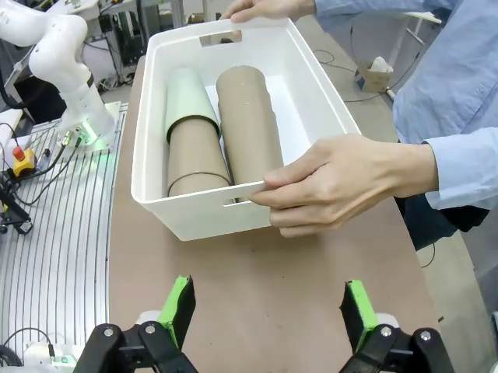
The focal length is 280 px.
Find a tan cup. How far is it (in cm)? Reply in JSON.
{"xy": [250, 130], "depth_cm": 37.1}
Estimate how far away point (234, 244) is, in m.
0.511
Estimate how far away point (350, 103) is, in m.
2.174
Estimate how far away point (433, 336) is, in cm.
7.3
